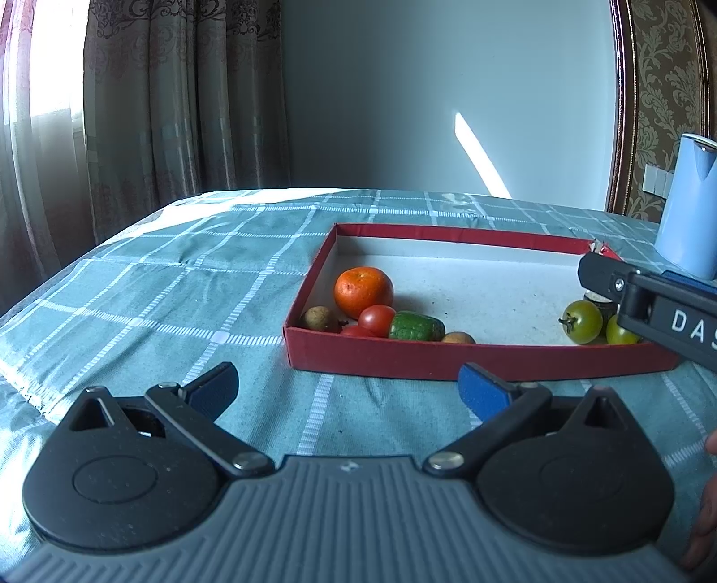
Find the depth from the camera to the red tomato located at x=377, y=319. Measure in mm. 213 mm
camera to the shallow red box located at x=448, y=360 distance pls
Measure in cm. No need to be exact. 18 cm
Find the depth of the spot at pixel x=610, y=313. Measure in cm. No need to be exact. 21 cm
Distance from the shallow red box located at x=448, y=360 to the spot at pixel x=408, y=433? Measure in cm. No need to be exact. 5 cm
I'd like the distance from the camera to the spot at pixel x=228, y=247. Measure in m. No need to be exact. 0.38 m
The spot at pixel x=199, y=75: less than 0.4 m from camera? nope
